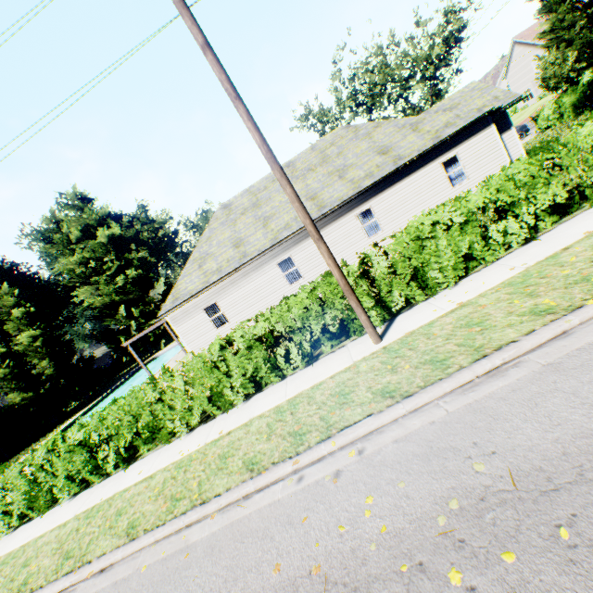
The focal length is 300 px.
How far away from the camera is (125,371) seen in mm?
43688

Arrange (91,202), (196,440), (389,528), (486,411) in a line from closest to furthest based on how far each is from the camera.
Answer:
1. (389,528)
2. (486,411)
3. (196,440)
4. (91,202)

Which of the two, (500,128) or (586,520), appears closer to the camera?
(586,520)

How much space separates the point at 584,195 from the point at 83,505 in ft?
50.6

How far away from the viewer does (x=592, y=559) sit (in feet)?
6.91

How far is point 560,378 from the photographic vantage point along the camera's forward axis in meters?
3.53

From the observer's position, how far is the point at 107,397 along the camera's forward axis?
97.9 feet

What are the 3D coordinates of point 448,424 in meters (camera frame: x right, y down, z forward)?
(1.96, 1.65, 3.81)

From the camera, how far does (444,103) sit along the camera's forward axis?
55.5ft

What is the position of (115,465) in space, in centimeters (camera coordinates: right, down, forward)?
(-574, 536, 940)

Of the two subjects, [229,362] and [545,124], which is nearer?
[229,362]

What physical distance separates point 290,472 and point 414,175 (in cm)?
1546

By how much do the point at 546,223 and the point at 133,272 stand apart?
42.7 meters

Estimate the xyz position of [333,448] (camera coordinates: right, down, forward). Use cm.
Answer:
(56, 233, 454)

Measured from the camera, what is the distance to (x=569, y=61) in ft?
107

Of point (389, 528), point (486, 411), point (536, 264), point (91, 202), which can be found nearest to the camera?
point (389, 528)

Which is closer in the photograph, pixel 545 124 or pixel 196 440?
pixel 196 440

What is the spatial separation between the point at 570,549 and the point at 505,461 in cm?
84

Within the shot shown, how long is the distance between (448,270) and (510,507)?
587 cm

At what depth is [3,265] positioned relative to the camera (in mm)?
45812

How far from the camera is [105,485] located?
8141 millimetres

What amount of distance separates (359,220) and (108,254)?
123 ft

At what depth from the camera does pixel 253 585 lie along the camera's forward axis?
10.9ft
